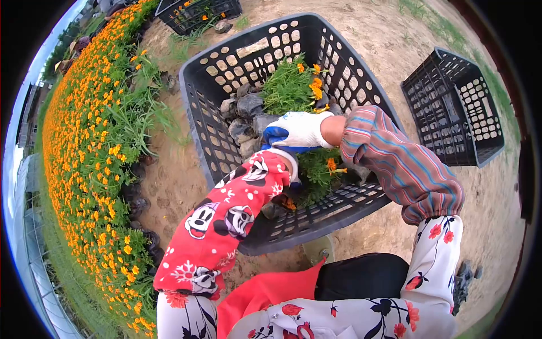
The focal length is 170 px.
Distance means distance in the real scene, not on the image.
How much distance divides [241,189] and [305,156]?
0.180m

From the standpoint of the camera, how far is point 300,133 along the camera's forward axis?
25.5cm

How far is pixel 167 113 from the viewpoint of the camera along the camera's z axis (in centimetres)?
57.2

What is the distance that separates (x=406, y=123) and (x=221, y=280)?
2.302 ft

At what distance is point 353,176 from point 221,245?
0.377m

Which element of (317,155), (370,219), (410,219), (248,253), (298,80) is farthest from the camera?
(370,219)

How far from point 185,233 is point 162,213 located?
573 mm

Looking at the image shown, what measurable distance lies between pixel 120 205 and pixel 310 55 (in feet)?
2.867

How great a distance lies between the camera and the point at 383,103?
244 mm

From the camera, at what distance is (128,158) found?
18.72 inches

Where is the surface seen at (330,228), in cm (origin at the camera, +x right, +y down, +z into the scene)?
(9.9, 7.6, 25.3)

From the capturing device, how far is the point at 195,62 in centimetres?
30.8

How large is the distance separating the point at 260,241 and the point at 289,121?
0.213 meters

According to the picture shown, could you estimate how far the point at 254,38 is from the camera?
0.307 meters

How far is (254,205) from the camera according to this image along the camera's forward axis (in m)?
0.251

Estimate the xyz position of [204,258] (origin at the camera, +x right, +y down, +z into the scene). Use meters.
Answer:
(-0.076, 0.095, 0.183)

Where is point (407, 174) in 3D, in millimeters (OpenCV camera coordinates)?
(182, -7, 170)

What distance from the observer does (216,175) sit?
309 mm

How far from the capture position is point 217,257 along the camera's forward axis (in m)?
0.195

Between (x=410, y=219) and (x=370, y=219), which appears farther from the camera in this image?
(x=370, y=219)

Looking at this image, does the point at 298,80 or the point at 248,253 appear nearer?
the point at 248,253

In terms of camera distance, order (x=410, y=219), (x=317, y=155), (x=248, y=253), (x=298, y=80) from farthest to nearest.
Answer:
(x=298, y=80) > (x=317, y=155) > (x=248, y=253) > (x=410, y=219)
